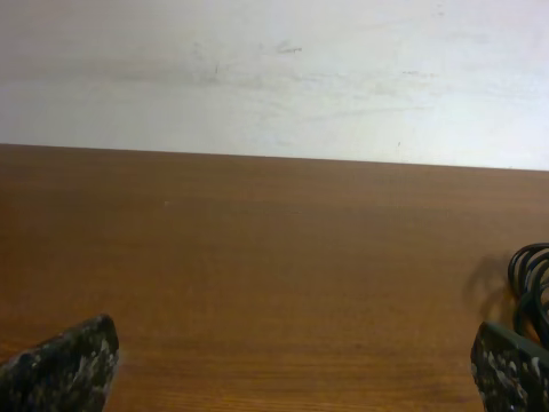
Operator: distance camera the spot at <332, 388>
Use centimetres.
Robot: 26.6 centimetres
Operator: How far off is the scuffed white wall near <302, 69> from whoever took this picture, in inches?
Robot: 21.9 inches
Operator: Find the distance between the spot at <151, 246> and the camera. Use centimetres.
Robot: 42.0 centimetres
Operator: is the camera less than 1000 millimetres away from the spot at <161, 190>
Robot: Yes
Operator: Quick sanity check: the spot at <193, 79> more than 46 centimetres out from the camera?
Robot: Yes
